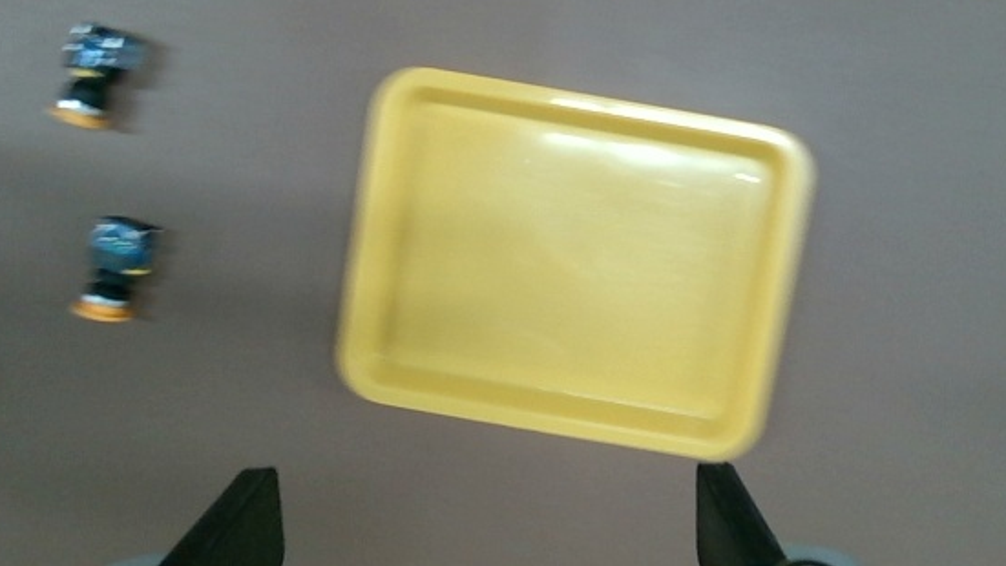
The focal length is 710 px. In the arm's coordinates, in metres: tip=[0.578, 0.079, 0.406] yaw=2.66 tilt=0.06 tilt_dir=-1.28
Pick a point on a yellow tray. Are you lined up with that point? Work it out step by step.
Yellow tray: at (574, 262)
Where the gripper would land: (539, 258)
Error right in the picture ≈ 0.028 m
Error up in the picture ≈ -0.004 m
Picture right, in the arm's axes = (cos(yaw), sin(yaw)) = (cos(2.66), sin(2.66)) = (-0.886, 0.463)
Picture up, in the arm's axes = (-sin(yaw), cos(yaw)) = (-0.463, -0.886)
Move = error right · picture right + error up · picture up = 0.028 · (-0.886, 0.463) + (-0.004) · (-0.463, -0.886) = (-0.023, 0.017) m
Goal = tip + move = (0.578, 0.079) + (-0.023, 0.017) = (0.555, 0.096) m
Distance to move = √((-0.023)² + 0.017²) = 0.029 m
Lined up (within 0.02 m)? 0.029 ≥ 0.02, so no
